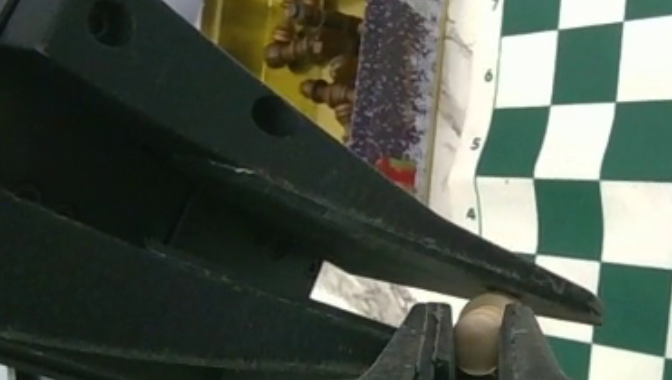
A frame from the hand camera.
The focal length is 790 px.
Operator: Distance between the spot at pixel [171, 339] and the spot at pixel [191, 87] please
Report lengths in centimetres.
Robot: 4.5 cm
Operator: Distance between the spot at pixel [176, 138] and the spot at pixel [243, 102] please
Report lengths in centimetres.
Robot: 1.4 cm
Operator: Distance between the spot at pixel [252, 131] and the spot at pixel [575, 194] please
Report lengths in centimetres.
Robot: 23.1 cm
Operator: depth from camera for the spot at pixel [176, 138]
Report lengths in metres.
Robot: 0.152 m
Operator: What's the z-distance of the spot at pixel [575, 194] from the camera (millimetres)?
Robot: 350 mm
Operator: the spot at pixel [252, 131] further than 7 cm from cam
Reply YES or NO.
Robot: YES
